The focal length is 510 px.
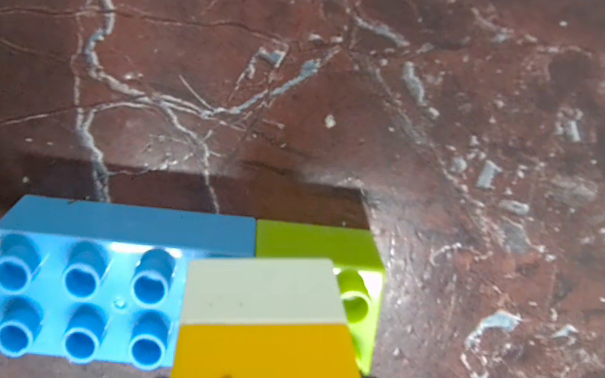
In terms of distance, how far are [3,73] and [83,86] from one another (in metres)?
0.021

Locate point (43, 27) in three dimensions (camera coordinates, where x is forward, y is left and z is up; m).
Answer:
(0.120, 0.065, 0.038)

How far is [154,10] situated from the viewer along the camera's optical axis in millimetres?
121

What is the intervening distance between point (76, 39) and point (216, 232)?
0.188ft

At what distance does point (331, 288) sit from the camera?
110 millimetres

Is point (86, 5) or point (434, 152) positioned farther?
point (434, 152)

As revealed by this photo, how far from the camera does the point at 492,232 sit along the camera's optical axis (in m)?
0.149

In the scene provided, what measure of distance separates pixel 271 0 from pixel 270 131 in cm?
3.1

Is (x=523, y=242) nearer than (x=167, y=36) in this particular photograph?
No

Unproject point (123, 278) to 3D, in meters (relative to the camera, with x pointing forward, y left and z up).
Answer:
(0.124, 0.043, -0.019)

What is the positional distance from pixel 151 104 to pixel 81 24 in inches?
1.00

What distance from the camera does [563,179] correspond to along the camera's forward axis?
0.475 ft

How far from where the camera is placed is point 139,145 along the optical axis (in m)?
0.133

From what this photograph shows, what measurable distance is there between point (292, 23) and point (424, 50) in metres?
0.034

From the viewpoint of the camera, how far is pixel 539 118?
13.8 cm

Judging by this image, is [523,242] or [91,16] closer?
[91,16]

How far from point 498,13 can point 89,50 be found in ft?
0.336

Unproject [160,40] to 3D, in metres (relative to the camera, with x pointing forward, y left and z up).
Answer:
(0.123, 0.036, 0.035)

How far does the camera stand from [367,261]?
5.16 inches

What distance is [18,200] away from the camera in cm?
13.7

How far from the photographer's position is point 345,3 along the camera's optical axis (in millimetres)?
123
